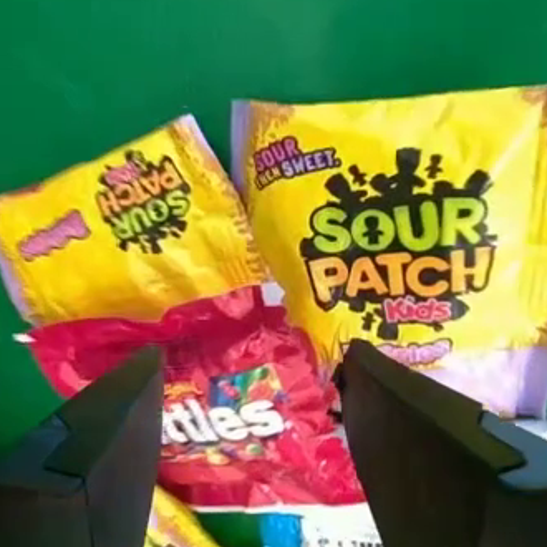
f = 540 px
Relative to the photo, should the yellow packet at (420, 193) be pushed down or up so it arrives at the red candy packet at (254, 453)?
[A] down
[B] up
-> A
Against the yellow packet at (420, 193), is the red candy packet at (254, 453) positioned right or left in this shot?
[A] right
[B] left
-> B
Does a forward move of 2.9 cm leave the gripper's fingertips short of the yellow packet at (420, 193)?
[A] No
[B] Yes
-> A
